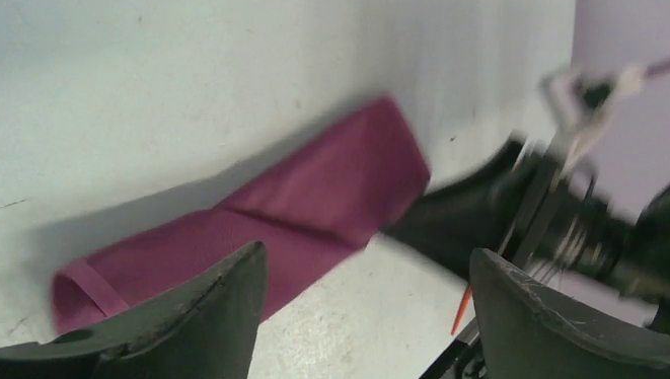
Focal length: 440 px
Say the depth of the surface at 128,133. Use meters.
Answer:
0.212 meters
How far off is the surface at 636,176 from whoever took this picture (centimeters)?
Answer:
66.9 centimeters
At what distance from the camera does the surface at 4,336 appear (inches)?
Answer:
7.5 inches
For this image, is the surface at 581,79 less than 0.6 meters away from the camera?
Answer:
yes
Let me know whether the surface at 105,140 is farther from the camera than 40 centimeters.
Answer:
no
